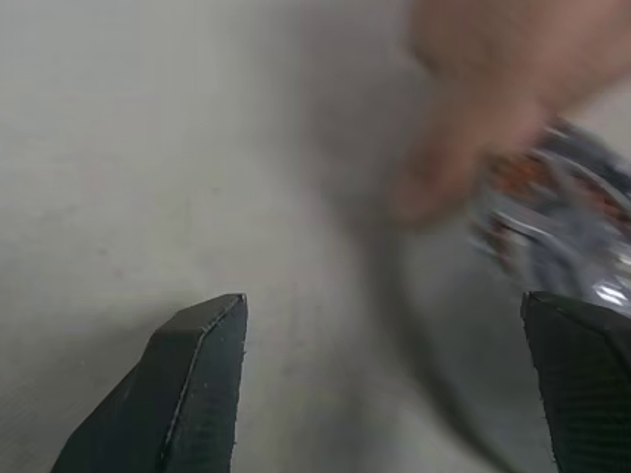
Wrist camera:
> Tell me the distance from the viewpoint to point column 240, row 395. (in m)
about 0.107m
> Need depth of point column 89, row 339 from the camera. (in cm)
about 10.2cm
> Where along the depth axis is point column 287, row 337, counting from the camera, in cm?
about 11.9cm
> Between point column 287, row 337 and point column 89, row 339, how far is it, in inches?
about 1.5in
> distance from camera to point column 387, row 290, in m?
about 0.139m
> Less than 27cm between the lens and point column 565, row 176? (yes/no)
yes
